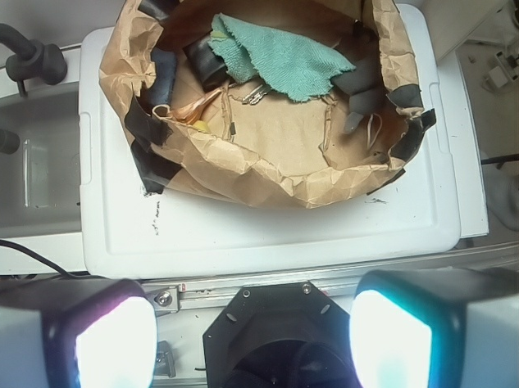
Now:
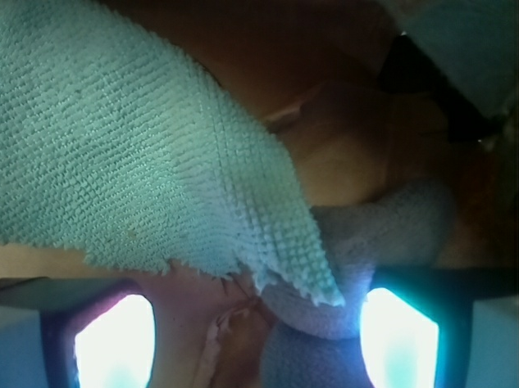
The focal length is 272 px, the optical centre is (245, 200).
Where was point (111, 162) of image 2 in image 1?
[292, 68]
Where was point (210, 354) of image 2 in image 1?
[326, 125]
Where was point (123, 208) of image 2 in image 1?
[295, 80]
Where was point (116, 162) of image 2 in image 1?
[293, 68]
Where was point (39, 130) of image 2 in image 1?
[276, 62]
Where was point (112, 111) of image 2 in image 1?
[291, 55]
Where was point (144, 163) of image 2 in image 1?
[300, 67]
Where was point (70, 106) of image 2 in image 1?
[282, 56]
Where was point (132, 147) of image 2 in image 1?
[296, 64]
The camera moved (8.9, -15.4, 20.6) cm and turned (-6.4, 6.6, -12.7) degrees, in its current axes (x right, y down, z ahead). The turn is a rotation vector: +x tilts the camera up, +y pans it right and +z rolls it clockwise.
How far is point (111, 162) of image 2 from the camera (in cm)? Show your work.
Same point in image 1: (292, 68)
Lens distortion: small
With the camera's turn undone = (292, 68) rotated by (6.4, -6.6, 12.7) degrees = (295, 43)
Parallax in x = 295 − 111 = 184 px
Pixels from centre = 295 − 245 = 50 px
Depth = (focal length × move right − pixels from centre × move ahead) / parallax = (272 × 8.9 − 50 × 20.6) / 184 = (2420.8 − 1030) / 184 = 1390.8 / 184 = 7.6 cm
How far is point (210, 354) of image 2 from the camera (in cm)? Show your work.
Same point in image 1: (326, 125)
Lens distortion: small
With the camera's turn undone = (326, 125) rotated by (6.4, -6.6, 12.7) degrees = (313, 111)
Parallax in y = 111 − 354 = -243 px
Pixels from centre = 111 − 200 = -89 px
Depth = (focal length × move down − pixels from centre × move ahead) / parallax = (272 × (-15.4) − (-89) × 20.6) / (-243) = (-4188.8 − (-1833.4)) / (-243) = -2355.4 / (-243) = 9.7 cm
